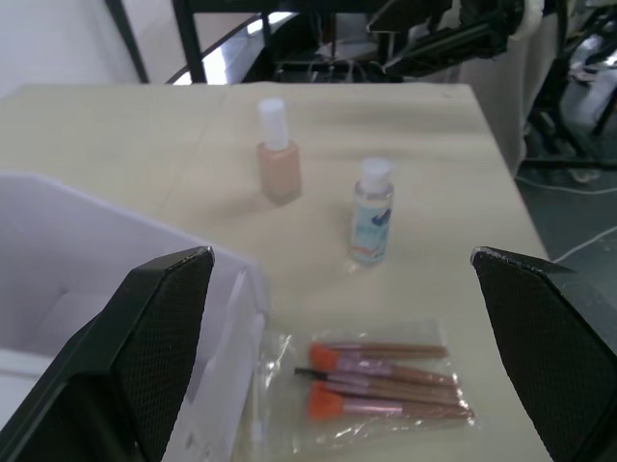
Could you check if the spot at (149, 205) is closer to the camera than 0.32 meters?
no
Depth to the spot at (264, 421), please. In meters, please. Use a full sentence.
The spot at (264, 421) lies at roughly 0.26 meters from the camera.
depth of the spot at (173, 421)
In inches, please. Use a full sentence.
From where the picture was taken, the spot at (173, 421) is about 3 inches away.
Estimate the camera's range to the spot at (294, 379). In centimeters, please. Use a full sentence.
Seen from the camera, the spot at (294, 379) lies at a depth of 28 centimeters.
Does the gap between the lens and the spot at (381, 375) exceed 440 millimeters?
no
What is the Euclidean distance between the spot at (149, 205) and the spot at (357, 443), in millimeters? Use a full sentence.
The actual distance between the spot at (149, 205) and the spot at (357, 443) is close to 338 millimeters.
